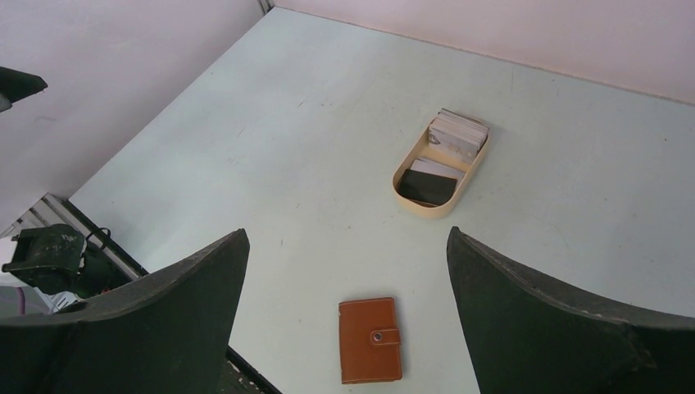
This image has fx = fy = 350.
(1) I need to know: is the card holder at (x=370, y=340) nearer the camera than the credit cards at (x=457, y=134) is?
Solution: Yes
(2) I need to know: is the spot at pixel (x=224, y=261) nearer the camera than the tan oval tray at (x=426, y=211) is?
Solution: Yes
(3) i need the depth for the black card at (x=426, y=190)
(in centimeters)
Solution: The depth is 56 centimeters.
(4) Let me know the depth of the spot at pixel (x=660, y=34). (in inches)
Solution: Somewhere near 21 inches.
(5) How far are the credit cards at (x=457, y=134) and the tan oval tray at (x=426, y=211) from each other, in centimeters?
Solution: About 13 centimeters, straight-line.
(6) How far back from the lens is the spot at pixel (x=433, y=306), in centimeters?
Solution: Roughly 49 centimeters from the viewpoint.
